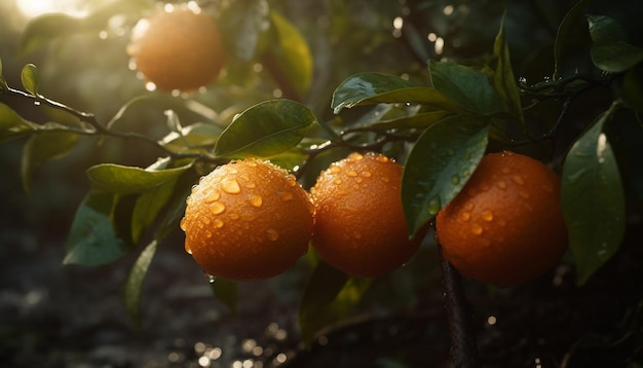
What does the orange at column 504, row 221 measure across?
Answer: approximately 0.073m
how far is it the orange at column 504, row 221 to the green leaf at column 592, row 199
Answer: approximately 0.051m
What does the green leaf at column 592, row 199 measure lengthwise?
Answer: approximately 0.086m
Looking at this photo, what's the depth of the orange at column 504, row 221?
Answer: approximately 0.495m
